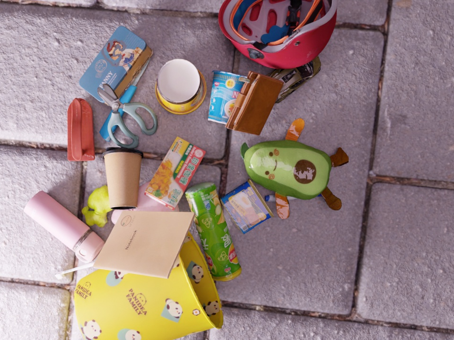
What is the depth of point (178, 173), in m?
0.97
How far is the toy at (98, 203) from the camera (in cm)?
101.8
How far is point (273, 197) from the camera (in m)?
0.99
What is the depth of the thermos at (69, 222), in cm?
101.7
